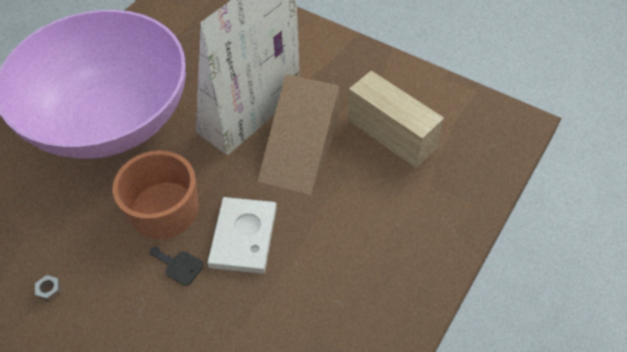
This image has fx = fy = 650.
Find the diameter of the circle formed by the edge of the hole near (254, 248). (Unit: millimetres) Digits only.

9

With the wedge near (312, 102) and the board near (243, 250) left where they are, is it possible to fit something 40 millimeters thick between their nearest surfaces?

No.

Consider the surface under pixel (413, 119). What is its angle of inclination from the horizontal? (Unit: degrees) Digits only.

0

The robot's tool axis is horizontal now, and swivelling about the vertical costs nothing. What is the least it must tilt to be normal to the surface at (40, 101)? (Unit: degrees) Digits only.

45

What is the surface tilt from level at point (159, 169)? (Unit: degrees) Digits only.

85

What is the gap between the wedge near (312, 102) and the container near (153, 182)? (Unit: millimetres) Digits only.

61

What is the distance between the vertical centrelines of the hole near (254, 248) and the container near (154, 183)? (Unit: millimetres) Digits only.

103

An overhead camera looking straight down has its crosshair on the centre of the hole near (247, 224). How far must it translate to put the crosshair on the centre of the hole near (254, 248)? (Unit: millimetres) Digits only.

27

